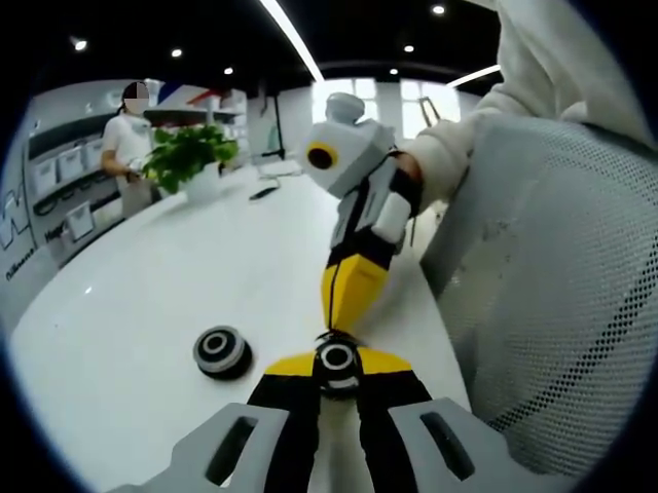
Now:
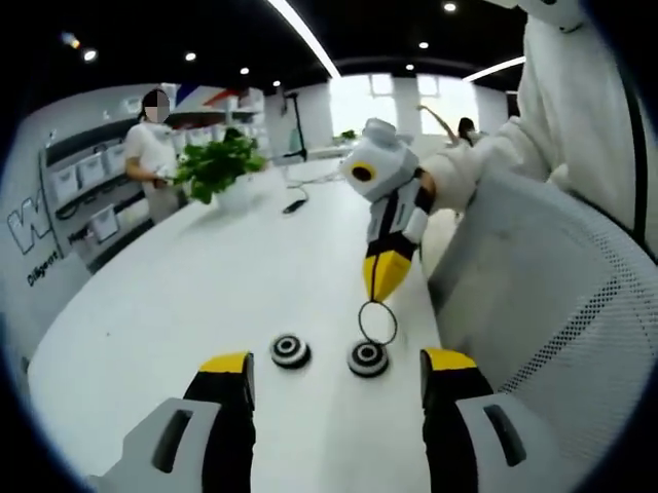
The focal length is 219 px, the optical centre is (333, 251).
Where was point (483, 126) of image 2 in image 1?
hidden
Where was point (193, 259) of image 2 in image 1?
[149, 247]
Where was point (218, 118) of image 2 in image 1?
[200, 118]
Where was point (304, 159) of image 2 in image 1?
[282, 159]
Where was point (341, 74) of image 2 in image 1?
[325, 78]
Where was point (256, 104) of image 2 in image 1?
[238, 105]
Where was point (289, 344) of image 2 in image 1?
[219, 341]
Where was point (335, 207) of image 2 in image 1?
[308, 193]
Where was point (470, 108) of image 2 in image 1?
[453, 114]
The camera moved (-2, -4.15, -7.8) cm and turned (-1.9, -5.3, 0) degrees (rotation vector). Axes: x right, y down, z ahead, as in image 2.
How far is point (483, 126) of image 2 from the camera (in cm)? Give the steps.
Same point in image 1: hidden, so can't triangulate
Depth: about 365.7 cm
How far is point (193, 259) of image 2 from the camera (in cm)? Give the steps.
Same point in image 1: (149, 247)
Lens distortion: too large to triangulate
Depth: about 46.7 cm
